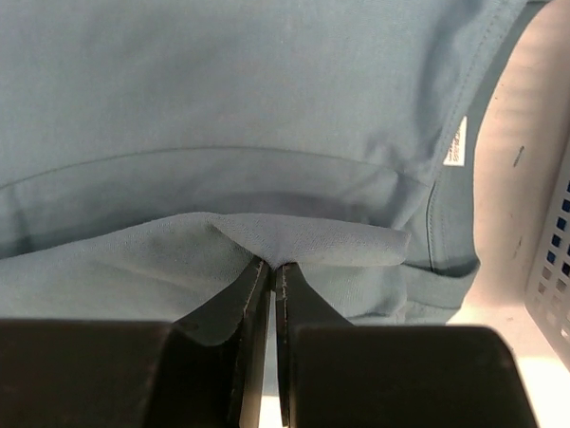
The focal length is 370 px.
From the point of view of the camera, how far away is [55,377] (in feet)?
0.104

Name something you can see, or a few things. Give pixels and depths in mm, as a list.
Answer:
- white tag (454, 141): 193 mm

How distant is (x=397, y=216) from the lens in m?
0.197

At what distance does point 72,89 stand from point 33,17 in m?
0.028

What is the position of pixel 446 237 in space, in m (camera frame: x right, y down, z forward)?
(0.095, 0.014, 0.216)

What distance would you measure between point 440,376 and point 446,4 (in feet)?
0.618

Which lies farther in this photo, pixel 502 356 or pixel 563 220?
pixel 563 220

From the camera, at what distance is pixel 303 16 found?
162mm

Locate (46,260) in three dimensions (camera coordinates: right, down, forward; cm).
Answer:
(-11.2, 2.2, 17.4)

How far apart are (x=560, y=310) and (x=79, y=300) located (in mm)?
256

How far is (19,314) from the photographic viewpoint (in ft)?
0.596

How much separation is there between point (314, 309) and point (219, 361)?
43 millimetres

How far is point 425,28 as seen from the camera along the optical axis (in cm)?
17.3

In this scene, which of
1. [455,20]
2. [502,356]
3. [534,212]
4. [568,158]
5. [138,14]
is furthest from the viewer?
[534,212]

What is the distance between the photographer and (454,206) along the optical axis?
0.687 feet

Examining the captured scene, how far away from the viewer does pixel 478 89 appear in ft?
0.608

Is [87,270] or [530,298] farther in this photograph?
[530,298]

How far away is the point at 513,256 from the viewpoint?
0.231 metres
